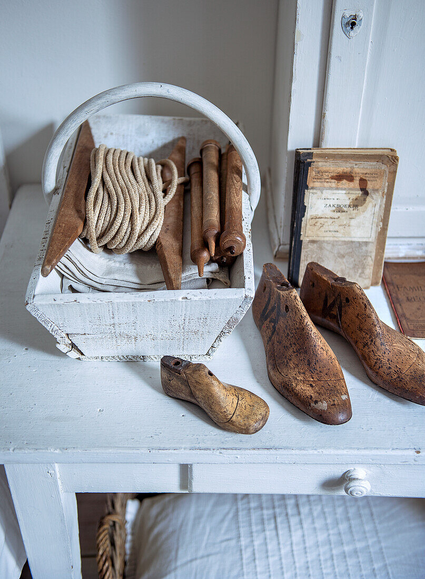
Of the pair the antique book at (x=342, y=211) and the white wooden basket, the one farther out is the antique book.
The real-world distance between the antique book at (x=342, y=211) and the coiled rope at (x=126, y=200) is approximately thirty centimetres.
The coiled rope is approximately ten centimetres in width.
